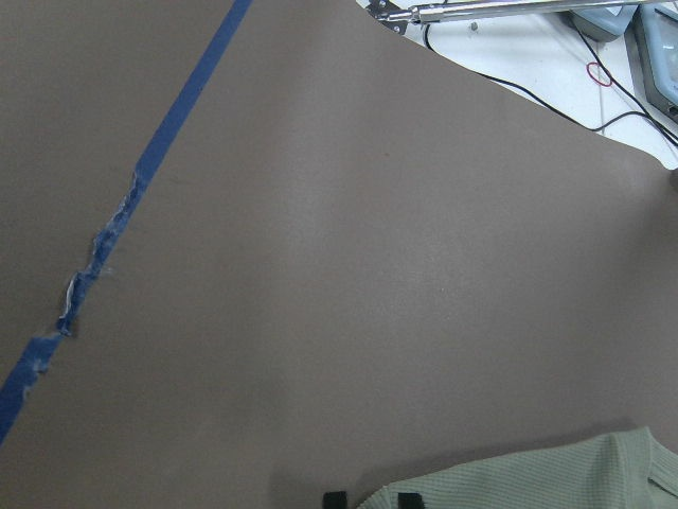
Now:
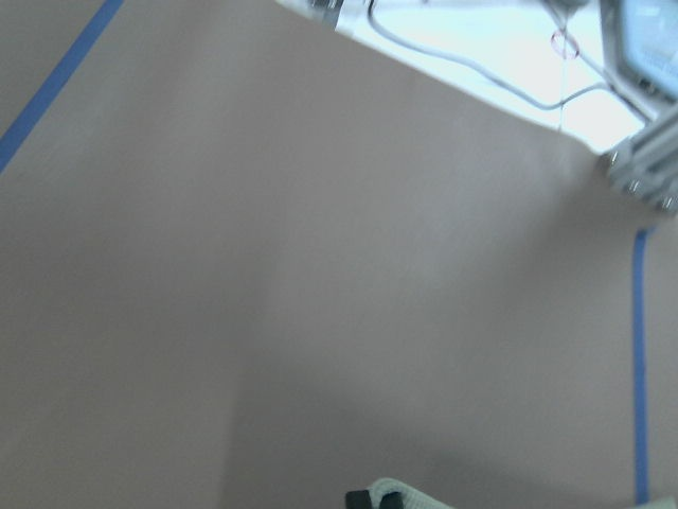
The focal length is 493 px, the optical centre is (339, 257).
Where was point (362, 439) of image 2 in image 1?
[512, 433]
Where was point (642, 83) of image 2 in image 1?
[672, 110]
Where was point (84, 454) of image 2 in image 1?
[266, 444]
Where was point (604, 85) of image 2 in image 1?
[639, 111]
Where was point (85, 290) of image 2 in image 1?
[247, 283]
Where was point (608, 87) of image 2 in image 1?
[643, 113]
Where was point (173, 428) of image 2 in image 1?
[343, 420]
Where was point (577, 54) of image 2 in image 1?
[611, 83]
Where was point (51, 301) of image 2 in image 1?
[218, 293]
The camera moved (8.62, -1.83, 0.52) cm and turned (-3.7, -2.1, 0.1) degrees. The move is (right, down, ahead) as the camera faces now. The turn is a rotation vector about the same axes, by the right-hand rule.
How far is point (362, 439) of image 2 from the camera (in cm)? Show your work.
Same point in image 1: (512, 433)
Lens distortion: small
Corrected for the turn = (512, 433) rotated by (3.7, 2.1, -0.1) degrees = (529, 400)
Parallax in x = 529 - 362 = 167 px
Pixels from centre = 529 - 339 = 190 px
Depth = (focal length * move right - pixels from centre * move ahead) / parallax = (493 * 8.62 - 190 * 0.52) / 167 = (4249.66 - 98.8) / 167 = 4150.86 / 167 = 24.9 cm
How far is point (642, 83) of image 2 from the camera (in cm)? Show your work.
Same point in image 1: (672, 110)
Lens distortion: small
Corrected for the turn = (672, 110) rotated by (3.7, 2.1, -0.1) degrees = (707, 70)
Parallax in x = 707 - 642 = 65 px
Pixels from centre = 707 - 339 = 368 px
Depth = (focal length * move right - pixels from centre * move ahead) / parallax = (493 * 8.62 - 368 * 0.52) / 65 = (4249.66 - 191.36) / 65 = 4058.3 / 65 = 62.4 cm
